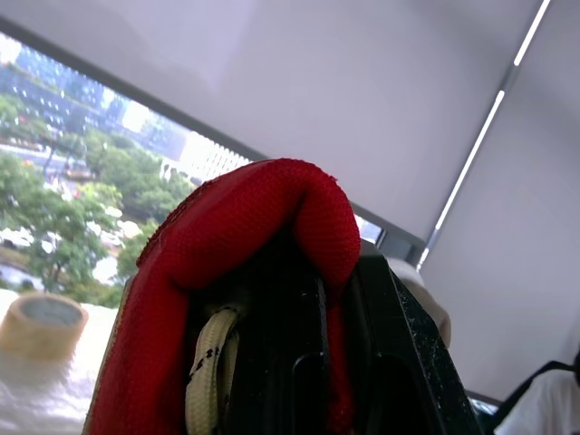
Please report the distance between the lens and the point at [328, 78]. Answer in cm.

87.6 cm.

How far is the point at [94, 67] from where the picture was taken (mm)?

669 mm.

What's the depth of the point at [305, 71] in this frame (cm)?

85.2 cm.

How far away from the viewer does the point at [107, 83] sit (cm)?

69.8 cm.

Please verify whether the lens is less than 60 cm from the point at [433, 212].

No.

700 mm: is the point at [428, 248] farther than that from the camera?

Yes.

